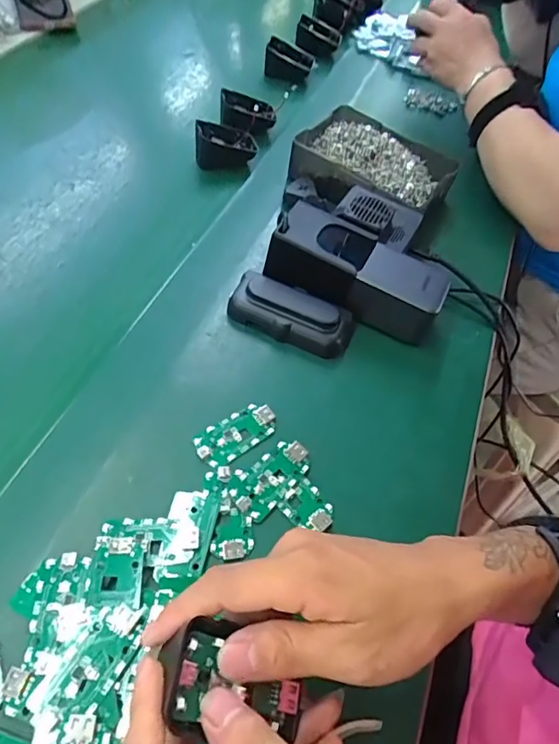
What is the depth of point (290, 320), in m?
0.434
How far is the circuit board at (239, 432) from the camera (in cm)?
39.0
